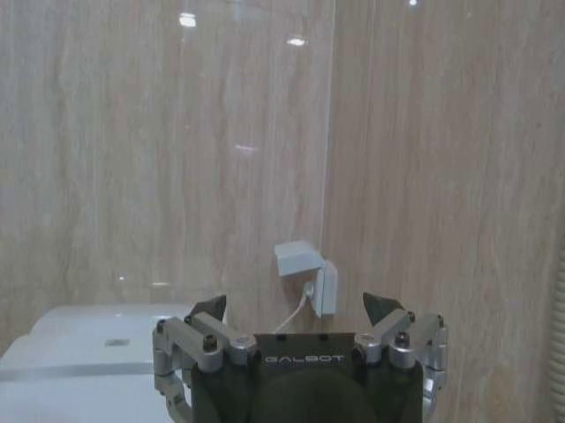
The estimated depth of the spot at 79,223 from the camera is 29.2 in.
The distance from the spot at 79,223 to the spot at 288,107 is 24.3 in.
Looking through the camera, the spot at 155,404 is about 18.4 in away.
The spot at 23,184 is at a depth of 28.1 in.
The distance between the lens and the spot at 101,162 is 29.0 in.
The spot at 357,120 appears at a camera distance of 27.4 in.
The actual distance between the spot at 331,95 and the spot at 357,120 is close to 8.4 in.
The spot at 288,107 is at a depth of 33.0 in.
